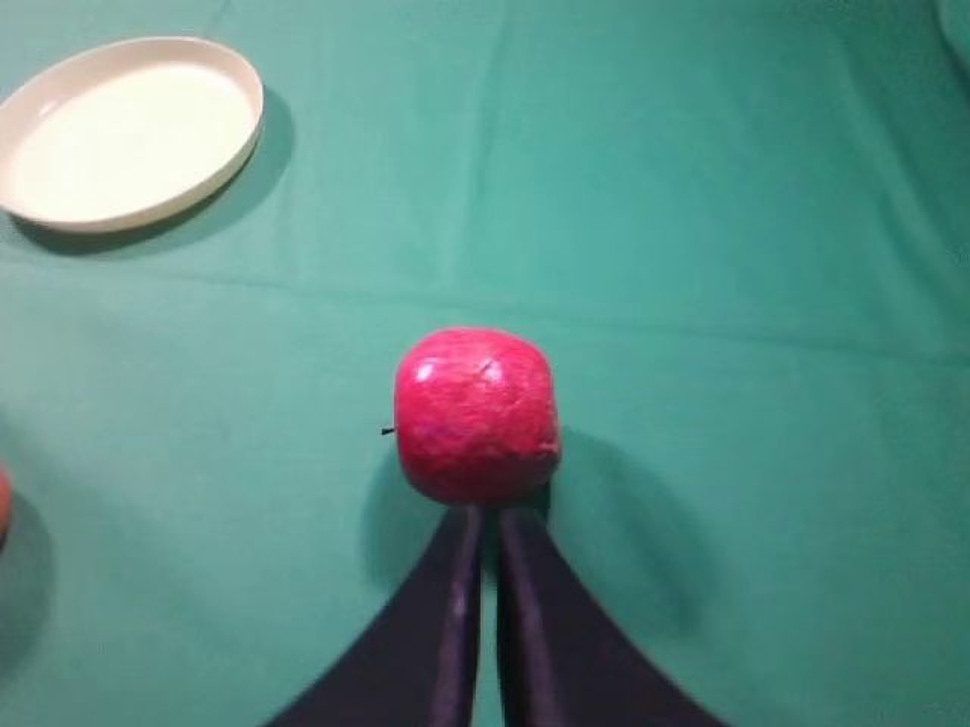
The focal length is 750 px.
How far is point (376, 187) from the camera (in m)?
0.47
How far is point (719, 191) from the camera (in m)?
0.45
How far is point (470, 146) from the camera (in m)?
0.49
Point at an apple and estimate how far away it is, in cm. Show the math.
Position in the image: (476, 420)
Edges: (394, 416), (556, 416)
Size in pixels = 556 - 394 = 162 px
True size ~ 6.6 cm
Depth = focal length * true size / size in pixels = 750 * 6.6 / 162 = 30.6 cm
